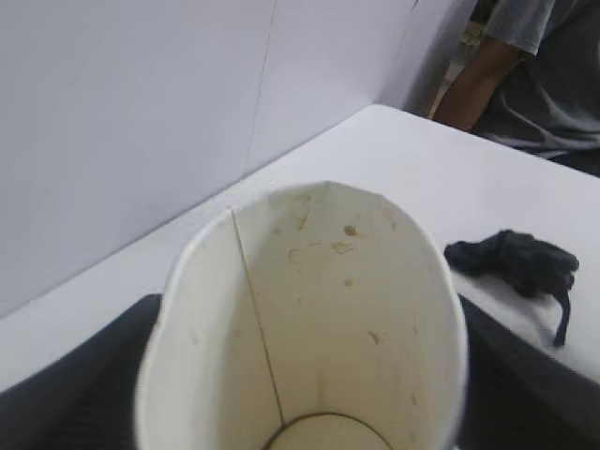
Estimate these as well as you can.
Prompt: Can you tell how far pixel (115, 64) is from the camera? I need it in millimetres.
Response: 296

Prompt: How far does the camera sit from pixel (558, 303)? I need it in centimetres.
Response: 42.4

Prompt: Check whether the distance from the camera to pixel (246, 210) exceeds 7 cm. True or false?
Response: true

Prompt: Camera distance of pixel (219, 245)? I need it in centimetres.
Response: 13.9

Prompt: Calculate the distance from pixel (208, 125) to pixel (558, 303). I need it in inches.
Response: 13.4

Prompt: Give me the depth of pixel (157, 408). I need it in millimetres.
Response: 103

